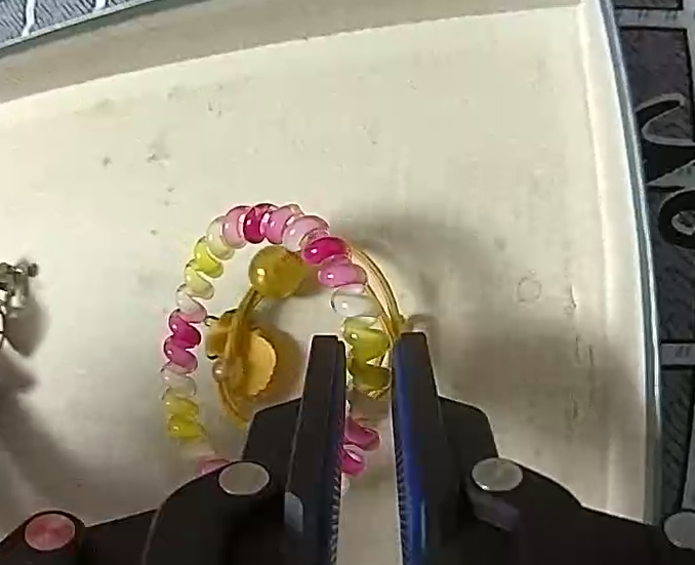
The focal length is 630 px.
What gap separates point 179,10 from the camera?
0.506 feet

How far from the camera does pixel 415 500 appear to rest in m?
0.078

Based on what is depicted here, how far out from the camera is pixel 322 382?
0.349ft

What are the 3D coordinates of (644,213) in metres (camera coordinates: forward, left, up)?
(0.109, -0.055, 0.012)

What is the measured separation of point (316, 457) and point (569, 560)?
37 mm

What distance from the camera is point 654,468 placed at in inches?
4.20

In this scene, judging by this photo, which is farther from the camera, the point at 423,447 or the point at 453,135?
the point at 453,135

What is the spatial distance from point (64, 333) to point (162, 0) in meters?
0.107

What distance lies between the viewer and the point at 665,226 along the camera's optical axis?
0.138m

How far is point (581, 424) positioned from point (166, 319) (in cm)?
11.4

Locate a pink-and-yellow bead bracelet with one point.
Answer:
[215, 287]

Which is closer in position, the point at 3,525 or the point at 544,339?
the point at 544,339

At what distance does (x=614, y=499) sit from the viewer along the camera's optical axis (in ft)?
0.439

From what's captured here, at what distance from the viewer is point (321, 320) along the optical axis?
0.159 metres

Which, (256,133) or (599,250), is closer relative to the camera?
(599,250)

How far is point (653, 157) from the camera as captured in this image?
0.139m

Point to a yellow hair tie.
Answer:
[256,359]

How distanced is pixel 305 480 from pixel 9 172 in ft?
0.594

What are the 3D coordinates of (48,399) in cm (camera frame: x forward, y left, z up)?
(18.8, 9.7, -4.0)
